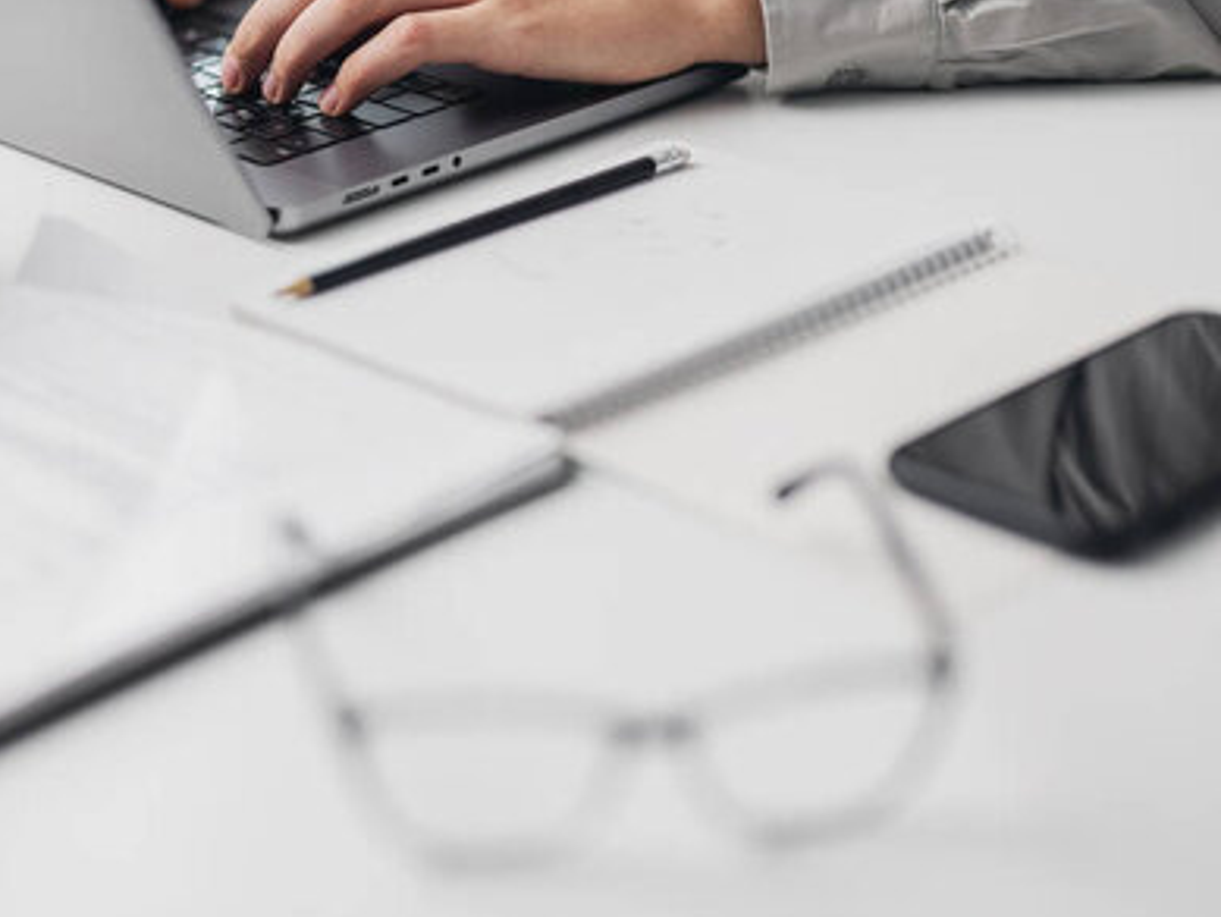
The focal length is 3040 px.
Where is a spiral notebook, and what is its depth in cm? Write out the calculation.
Location: (641, 290)
Opposite edges: (246, 315), (1005, 233)
Apparent span = sqrt((1005 - 246)^2 + (315 - 233)^2) = 763 px
Actual span ≈ 20.5 cm
Distance from the camera = focal length * actual span / apparent span = 3040 * 20.5 / 763 = 81.7 cm
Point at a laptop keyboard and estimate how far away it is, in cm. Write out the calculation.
Location: (302, 111)
Opposite edges: (196, 86), (475, 98)
Apparent span = sqrt((475 - 196)^2 + (98 - 86)^2) = 279 px
Actual span ≈ 8.7 cm
Distance from the camera = focal length * actual span / apparent span = 3040 * 8.7 / 279 = 94.8 cm
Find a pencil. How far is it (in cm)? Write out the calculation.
Location: (494, 221)
Opposite edges: (277, 296), (688, 152)
Apparent span = sqrt((688 - 277)^2 + (296 - 152)^2) = 435 px
Actual span ≈ 12.7 cm
Distance from the camera = focal length * actual span / apparent span = 3040 * 12.7 / 435 = 88.8 cm
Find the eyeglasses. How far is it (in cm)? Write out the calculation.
Location: (594, 742)
Opposite edges: (343, 761), (946, 705)
Apparent span = sqrt((946 - 343)^2 + (761 - 705)^2) = 606 px
Actual span ≈ 12.9 cm
Distance from the camera = focal length * actual span / apparent span = 3040 * 12.9 / 606 = 64.7 cm
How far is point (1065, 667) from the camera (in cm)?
67.4
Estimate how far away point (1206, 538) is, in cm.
71.0
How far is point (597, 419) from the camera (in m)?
0.76
